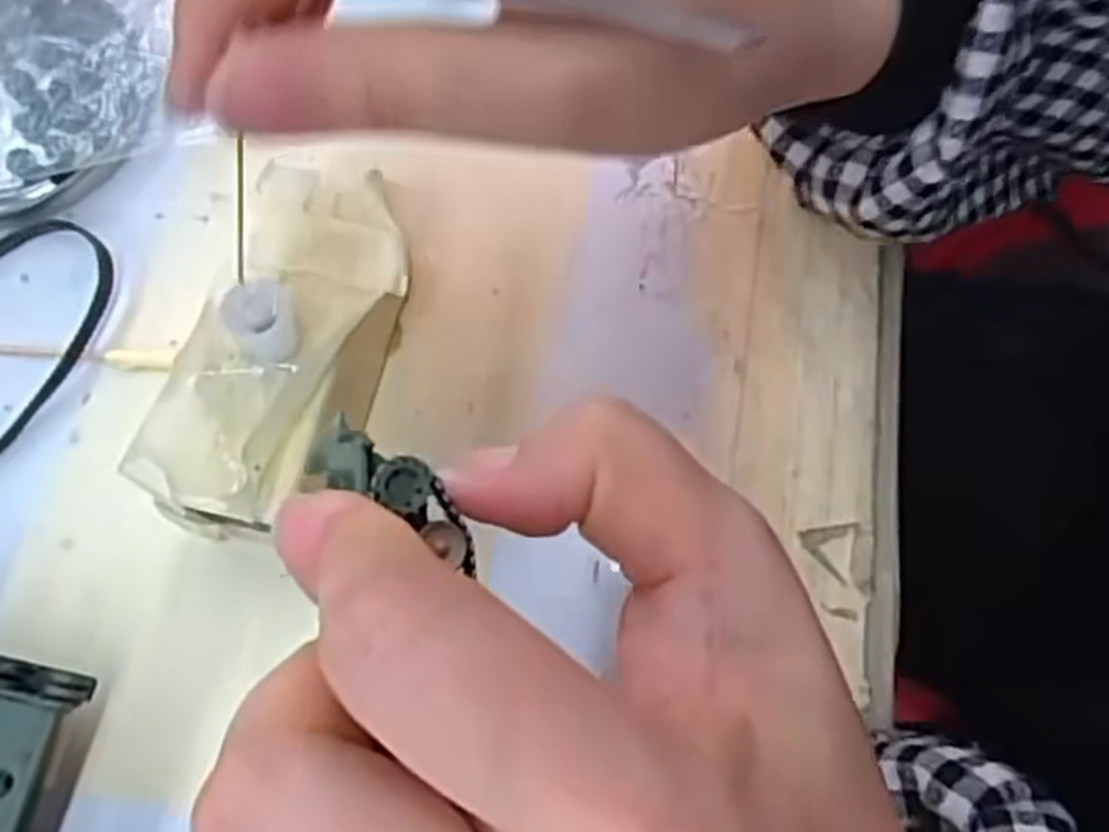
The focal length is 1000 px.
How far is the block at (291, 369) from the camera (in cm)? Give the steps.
Edge pixels: (370, 171), (203, 529)
Real span ≈ 8.5 cm
Apparent span = sqrt((370 - 203)^2 + (529 - 171)^2) = 395 px
Distance = focal length * real span / apparent span = 1000 * 8.5 / 395 = 21.5 cm
